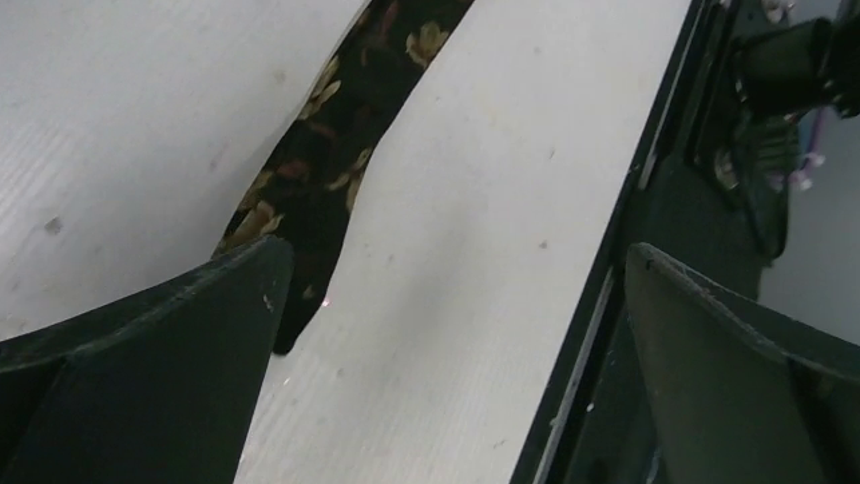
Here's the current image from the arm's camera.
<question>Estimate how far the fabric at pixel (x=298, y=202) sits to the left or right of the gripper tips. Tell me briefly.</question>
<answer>I'd say 2.4 inches left.</answer>
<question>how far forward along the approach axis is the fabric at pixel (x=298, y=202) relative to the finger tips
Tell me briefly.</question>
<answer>I'd say 2.0 inches.</answer>
